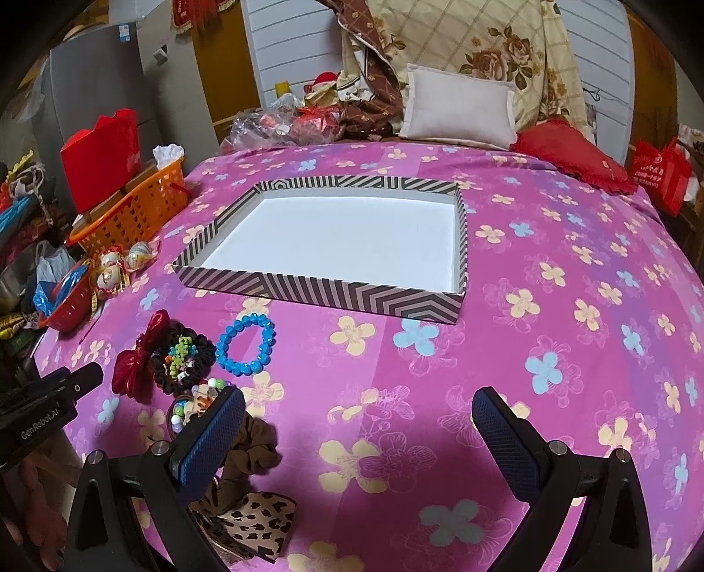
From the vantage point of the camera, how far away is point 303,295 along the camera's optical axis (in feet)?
0.796

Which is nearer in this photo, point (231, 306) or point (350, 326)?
point (350, 326)

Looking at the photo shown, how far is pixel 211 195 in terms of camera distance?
51.9cm

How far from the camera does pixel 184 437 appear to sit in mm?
67

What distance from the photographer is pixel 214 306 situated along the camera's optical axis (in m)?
0.271

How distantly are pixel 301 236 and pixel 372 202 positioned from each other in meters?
0.119

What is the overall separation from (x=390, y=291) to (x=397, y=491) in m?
0.143

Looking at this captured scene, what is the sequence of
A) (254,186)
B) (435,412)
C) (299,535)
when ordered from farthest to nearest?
(254,186) → (435,412) → (299,535)

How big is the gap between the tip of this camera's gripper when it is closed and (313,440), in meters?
0.072

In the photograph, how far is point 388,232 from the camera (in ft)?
1.046

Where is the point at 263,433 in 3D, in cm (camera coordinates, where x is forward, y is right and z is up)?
(16.3, -6.1, -8.1)

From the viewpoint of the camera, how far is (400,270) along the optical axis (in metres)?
0.271

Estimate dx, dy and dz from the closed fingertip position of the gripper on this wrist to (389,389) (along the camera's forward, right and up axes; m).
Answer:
(0.061, 0.024, -0.019)

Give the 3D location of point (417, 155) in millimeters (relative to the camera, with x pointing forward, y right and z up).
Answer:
(514, 139, 347)

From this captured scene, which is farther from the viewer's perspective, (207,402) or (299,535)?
(207,402)

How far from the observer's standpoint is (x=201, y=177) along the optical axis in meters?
0.595

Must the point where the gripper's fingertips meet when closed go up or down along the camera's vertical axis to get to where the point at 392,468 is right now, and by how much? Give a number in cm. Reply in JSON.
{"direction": "down", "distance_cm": 6.3}

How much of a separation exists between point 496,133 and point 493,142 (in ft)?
0.114

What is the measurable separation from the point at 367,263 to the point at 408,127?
0.754 meters

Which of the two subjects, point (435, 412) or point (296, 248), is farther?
point (296, 248)

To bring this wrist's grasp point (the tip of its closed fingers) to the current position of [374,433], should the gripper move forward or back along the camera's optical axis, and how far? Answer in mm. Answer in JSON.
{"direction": "forward", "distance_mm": 41}

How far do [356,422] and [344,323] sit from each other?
0.089 metres

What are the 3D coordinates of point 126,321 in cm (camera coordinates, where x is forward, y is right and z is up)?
(27.8, -31.4, -1.3)

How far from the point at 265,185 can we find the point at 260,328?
0.962 feet

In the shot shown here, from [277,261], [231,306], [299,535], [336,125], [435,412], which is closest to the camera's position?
[299,535]

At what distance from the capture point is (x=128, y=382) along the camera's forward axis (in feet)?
0.614

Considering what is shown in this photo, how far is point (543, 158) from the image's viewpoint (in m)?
0.511
